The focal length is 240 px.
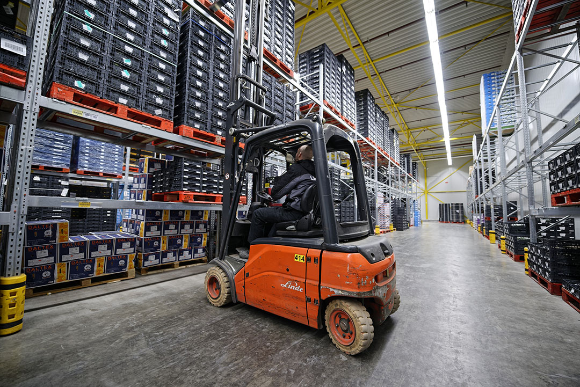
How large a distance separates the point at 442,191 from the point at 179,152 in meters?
31.5

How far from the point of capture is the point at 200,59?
459 centimetres

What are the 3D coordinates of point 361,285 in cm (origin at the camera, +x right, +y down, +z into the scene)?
(56, 72, 191)

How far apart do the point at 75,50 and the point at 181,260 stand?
374 cm

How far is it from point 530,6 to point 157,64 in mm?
6272

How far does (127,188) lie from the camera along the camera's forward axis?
8938mm

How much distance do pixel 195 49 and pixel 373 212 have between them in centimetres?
1197

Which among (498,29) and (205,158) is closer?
(205,158)

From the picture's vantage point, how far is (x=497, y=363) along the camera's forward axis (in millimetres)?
1918

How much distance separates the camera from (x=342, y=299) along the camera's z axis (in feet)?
6.76

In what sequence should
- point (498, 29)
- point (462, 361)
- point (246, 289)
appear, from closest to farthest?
point (462, 361) < point (246, 289) < point (498, 29)

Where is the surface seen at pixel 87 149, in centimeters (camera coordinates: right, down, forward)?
(-570, -124, 685)

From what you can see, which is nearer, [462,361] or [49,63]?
[462,361]

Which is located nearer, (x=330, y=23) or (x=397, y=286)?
(x=397, y=286)

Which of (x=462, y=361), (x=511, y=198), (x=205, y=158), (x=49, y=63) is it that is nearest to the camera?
(x=462, y=361)

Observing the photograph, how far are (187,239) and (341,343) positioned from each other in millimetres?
4037

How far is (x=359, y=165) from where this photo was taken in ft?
9.21

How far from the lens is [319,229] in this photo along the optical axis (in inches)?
98.5

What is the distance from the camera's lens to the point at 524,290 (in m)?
3.88

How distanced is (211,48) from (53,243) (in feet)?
13.8

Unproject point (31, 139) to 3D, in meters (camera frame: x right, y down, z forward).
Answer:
(-2.68, -0.56, 2.53)

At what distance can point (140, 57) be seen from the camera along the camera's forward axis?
3.74 meters

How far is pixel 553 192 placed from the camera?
4.37m
